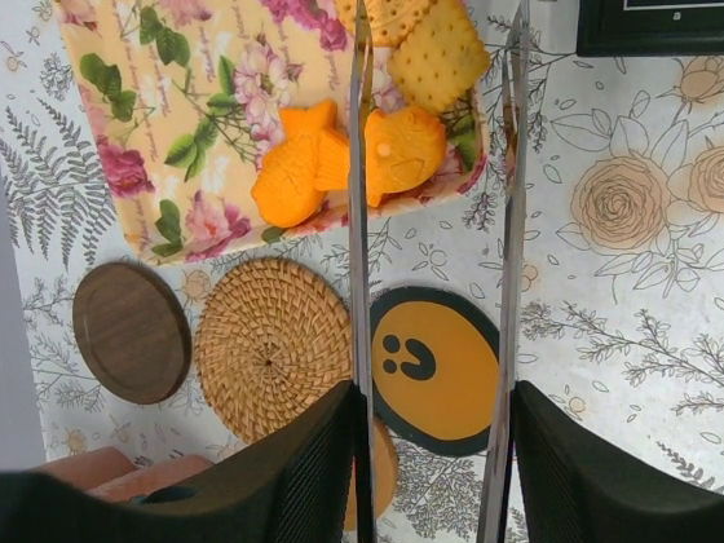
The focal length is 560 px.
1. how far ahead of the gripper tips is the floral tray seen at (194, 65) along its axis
19.4cm
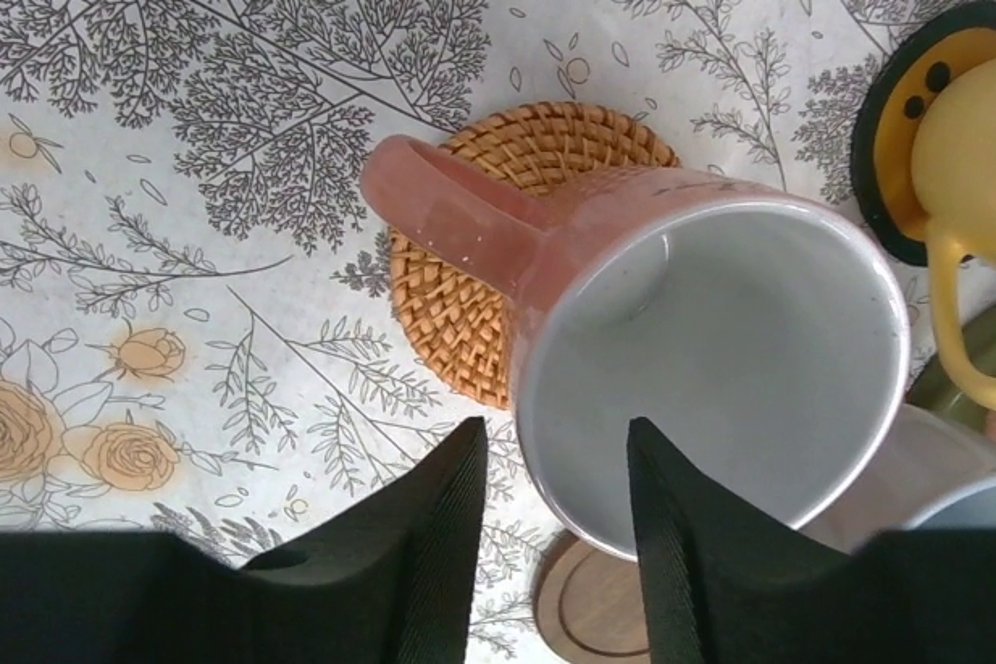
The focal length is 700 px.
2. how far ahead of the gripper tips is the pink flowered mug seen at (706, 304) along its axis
5.1cm
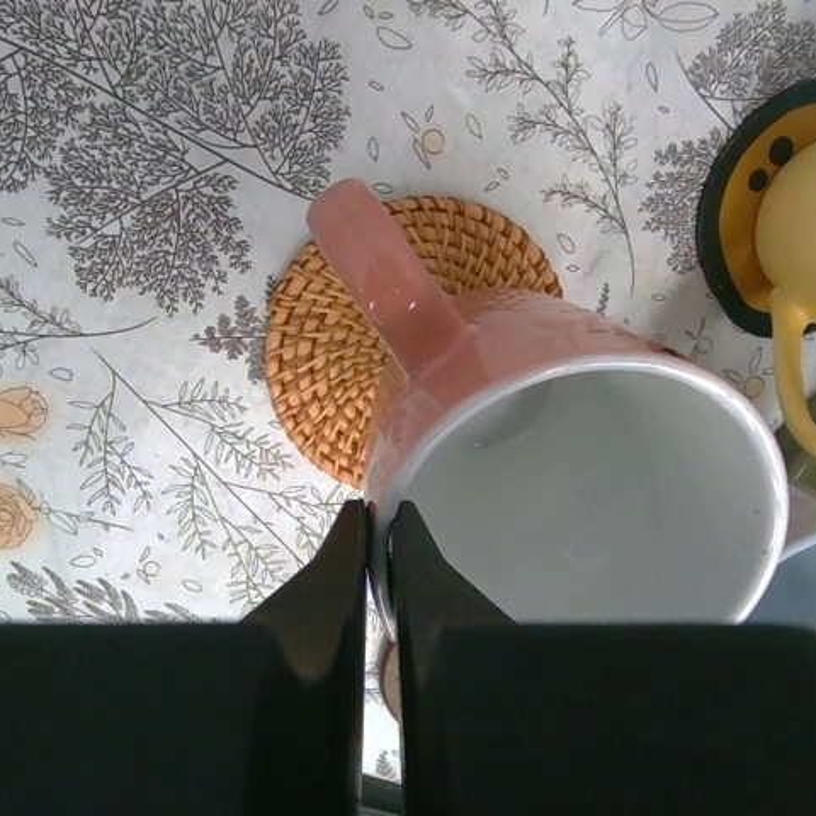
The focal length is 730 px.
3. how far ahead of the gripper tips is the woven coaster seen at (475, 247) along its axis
11.1cm
